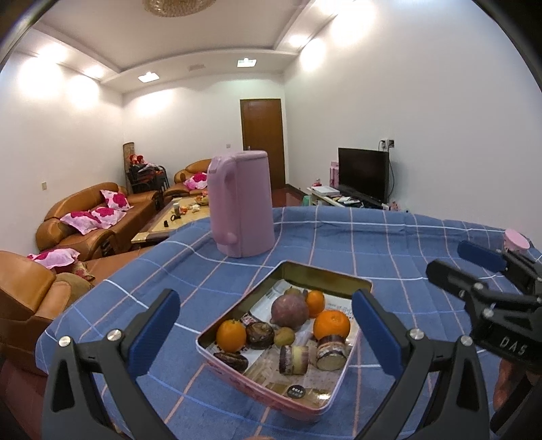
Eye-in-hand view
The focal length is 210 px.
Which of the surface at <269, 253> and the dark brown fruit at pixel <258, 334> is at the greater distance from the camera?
It's the surface at <269, 253>.
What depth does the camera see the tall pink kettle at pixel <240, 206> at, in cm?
Somewhere near 40.3 cm.
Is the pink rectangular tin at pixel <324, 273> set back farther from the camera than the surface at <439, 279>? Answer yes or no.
yes
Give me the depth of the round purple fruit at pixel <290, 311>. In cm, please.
Roughly 23.5 cm.
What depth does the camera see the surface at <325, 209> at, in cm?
Estimated at 51.8 cm.
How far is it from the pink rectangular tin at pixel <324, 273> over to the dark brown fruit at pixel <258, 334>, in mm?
Close to 137 mm.
